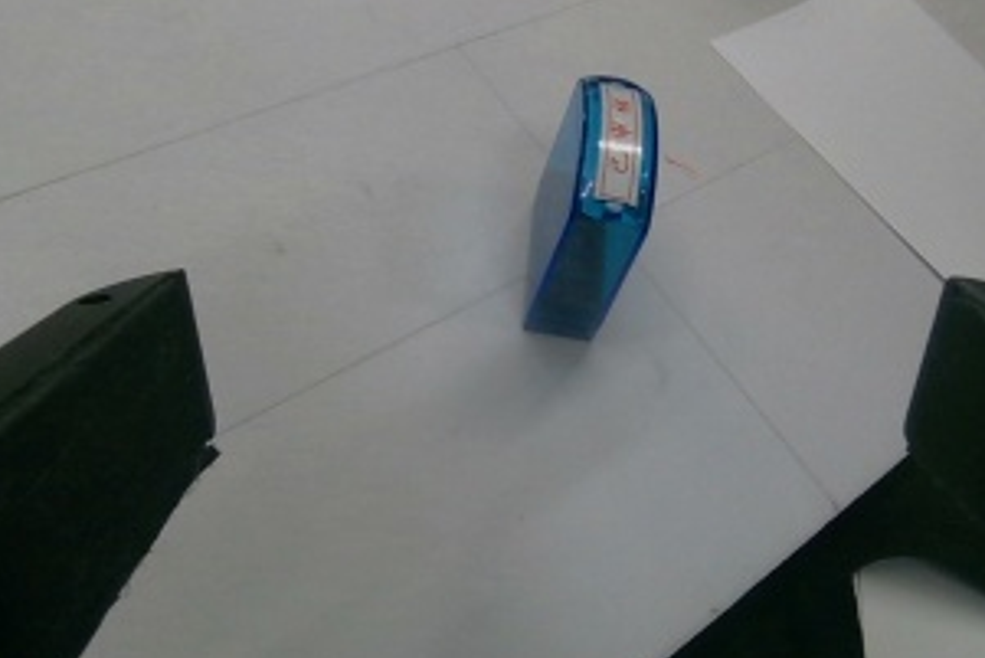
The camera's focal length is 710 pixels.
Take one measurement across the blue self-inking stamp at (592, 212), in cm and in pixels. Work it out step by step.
Real size ≈ 6.8 cm
Edge pixels: (572, 334), (615, 79)
Size in the image = √((615 - 572)² + (334 - 79)²) = 259 px
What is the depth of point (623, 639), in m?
0.173
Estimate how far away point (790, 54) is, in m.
0.283
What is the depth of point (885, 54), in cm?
29.4
